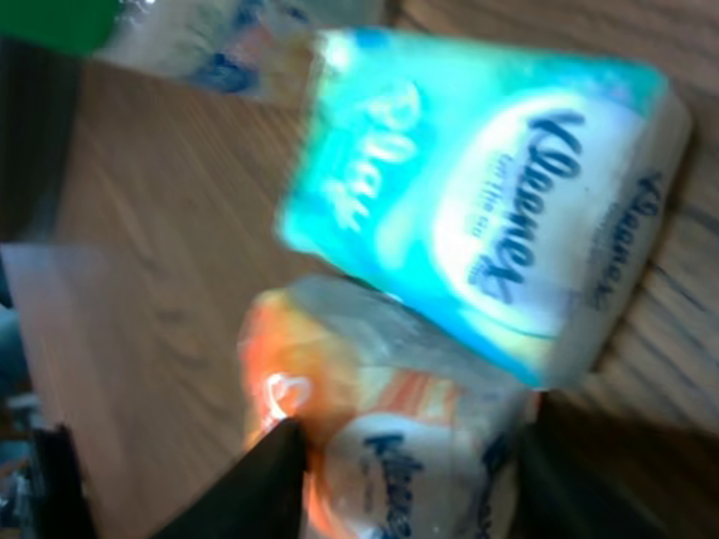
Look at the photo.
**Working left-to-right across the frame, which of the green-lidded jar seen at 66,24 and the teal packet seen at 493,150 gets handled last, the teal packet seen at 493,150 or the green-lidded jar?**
the teal packet

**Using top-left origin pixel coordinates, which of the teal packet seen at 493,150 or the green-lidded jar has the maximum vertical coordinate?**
the teal packet

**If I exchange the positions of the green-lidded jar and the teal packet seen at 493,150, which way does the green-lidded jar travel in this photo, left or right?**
right

